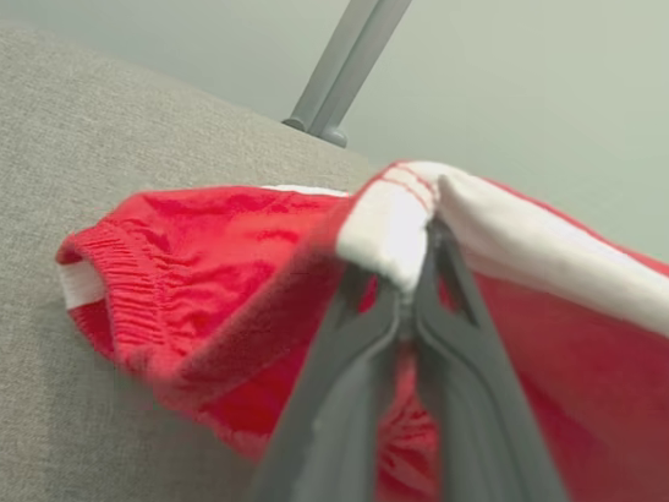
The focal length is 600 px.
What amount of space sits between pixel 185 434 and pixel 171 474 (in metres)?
0.01

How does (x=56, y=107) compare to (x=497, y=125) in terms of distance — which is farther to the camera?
(x=497, y=125)

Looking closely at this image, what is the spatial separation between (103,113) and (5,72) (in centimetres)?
5.2

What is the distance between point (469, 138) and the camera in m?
0.83

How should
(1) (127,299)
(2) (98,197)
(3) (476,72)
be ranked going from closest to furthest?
(1) (127,299), (2) (98,197), (3) (476,72)

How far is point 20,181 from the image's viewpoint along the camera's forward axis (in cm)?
27.2

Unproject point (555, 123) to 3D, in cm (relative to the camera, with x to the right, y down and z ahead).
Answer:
(32.3, -18.6, 83.5)

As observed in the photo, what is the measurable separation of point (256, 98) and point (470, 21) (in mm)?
285

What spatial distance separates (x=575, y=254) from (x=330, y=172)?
1.000 ft

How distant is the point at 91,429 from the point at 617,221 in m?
0.95

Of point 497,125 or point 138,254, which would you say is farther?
point 497,125

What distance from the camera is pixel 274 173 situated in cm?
37.8

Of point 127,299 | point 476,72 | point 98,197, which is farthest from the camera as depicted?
point 476,72

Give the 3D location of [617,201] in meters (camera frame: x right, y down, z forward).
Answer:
(0.468, -0.081, 0.947)

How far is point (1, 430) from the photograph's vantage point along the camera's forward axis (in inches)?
7.64

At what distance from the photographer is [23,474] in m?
0.19

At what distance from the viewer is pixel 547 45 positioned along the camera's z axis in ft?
2.49

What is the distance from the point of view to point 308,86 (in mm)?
729

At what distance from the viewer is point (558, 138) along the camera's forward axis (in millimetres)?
852

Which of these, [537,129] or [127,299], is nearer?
[127,299]

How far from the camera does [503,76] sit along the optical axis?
775 millimetres

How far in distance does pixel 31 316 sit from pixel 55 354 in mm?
18

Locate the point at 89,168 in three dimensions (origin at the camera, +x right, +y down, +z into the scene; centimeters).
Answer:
(-12.0, -4.1, 30.2)
